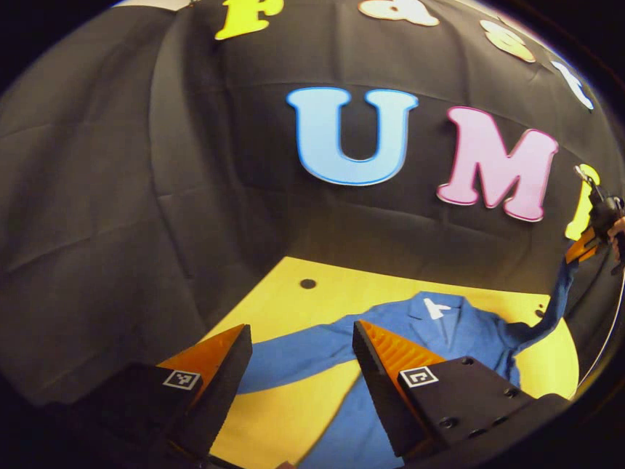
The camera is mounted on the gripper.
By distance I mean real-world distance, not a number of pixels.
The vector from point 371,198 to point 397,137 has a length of 21 centimeters.
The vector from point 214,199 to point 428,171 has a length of 68 centimeters.
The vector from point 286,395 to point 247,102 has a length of 83 centimeters.
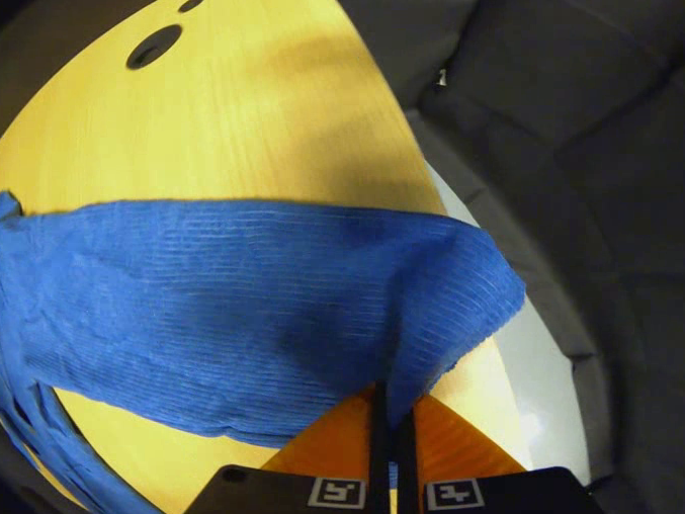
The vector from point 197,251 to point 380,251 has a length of 8 centimeters.
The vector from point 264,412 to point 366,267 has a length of 9 centimeters.
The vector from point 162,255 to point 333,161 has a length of 10 centimeters.
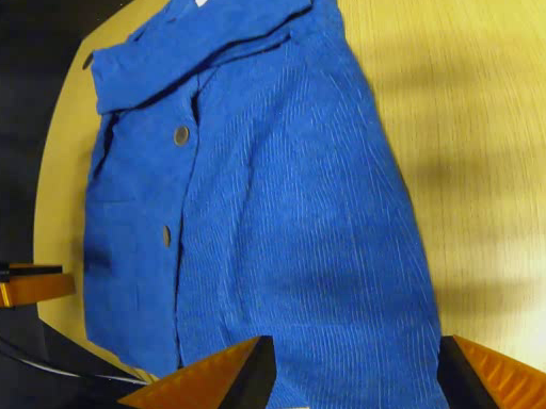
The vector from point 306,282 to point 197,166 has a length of 17 centimeters.
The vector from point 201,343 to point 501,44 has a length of 40 centimeters.
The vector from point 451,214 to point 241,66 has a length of 27 centimeters.
